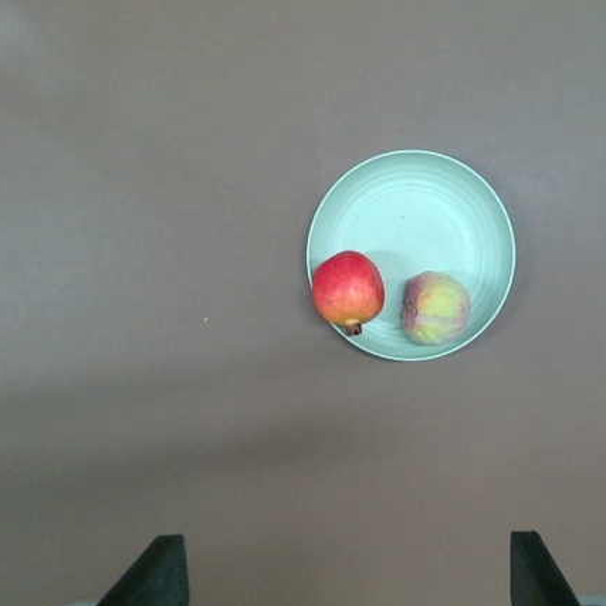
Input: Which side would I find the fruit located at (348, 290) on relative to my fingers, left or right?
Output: Left
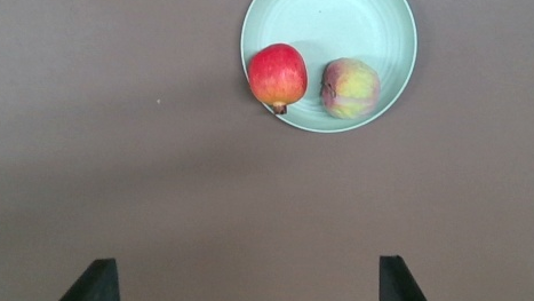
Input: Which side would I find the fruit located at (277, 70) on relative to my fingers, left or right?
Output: Right
